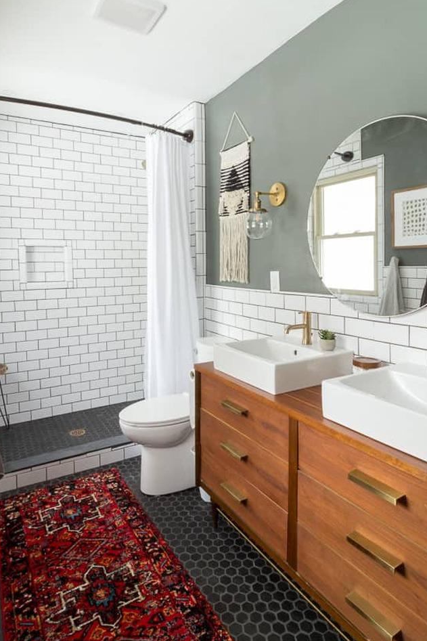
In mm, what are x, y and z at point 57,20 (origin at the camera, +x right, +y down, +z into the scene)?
(-777, -1498, 2022)

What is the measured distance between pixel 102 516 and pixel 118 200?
256 centimetres

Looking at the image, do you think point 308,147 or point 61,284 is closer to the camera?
point 308,147

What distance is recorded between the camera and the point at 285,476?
162 cm

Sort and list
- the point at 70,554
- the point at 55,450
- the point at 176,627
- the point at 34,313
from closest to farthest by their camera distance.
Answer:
the point at 176,627 < the point at 70,554 < the point at 55,450 < the point at 34,313

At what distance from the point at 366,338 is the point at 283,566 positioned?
98cm

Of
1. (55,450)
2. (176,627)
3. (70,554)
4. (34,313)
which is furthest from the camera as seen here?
(34,313)

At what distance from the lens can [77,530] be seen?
2254 mm

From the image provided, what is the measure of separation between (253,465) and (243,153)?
6.17 feet

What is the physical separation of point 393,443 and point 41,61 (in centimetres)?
274

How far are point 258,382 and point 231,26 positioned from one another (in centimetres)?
180

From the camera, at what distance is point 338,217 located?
6.50 feet

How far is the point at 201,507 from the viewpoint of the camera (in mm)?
2445

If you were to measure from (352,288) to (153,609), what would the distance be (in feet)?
5.14

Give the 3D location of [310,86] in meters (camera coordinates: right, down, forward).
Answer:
(0.50, -1.20, 2.09)

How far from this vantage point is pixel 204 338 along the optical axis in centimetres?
305

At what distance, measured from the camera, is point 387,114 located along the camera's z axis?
1715 mm

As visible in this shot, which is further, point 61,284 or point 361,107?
point 61,284

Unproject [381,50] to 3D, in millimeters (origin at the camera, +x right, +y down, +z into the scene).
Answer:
(709, -1137, 1702)

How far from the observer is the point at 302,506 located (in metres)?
1.55

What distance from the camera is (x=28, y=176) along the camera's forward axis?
11.0 feet

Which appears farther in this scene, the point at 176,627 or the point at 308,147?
the point at 308,147

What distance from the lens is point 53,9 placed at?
1.93 metres
